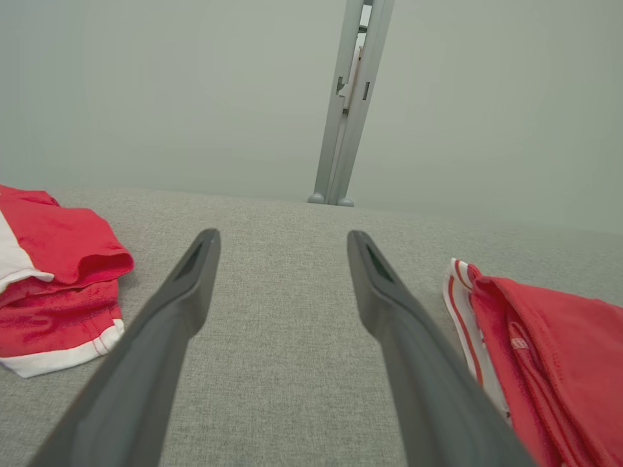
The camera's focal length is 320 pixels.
Pixel [276, 220] and pixel [281, 249]: which of them is farther from the lens?
[a] pixel [281, 249] [b] pixel [276, 220]
Answer: b
Q: distance between pixel [281, 249] and the metal post at [351, 130]?
[a] 27.2cm [b] 46.0cm [c] 77.9cm
Answer: b
How far is pixel [335, 26] beyond pixel [579, 386] as seen from the camera?
[a] 70.7cm [b] 125.7cm [c] 39.8cm
Answer: c
